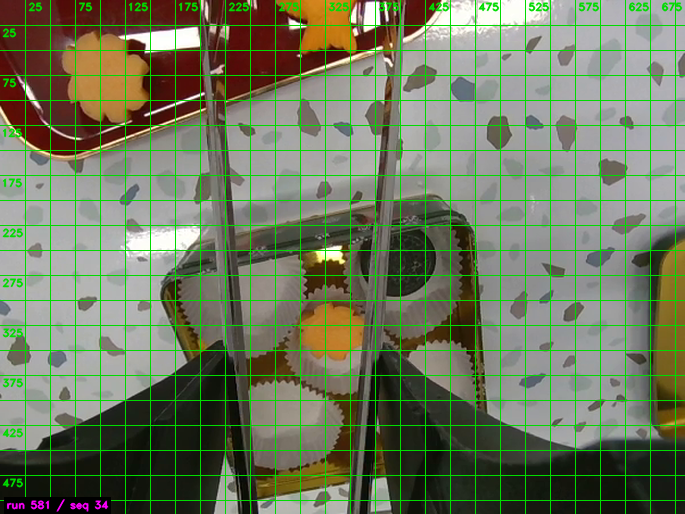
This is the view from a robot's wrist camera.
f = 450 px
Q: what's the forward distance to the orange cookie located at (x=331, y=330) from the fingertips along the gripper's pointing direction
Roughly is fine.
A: The orange cookie located at (x=331, y=330) is 8 centimetres ahead.
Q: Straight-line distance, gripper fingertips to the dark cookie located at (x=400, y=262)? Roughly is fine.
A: Looks like 14 centimetres.
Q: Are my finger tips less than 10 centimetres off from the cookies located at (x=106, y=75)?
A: no
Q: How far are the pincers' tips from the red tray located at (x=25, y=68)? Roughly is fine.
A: Something like 22 centimetres.
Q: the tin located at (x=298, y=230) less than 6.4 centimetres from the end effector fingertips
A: no
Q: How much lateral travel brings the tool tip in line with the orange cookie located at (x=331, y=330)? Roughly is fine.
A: Something like 1 centimetre to the right.
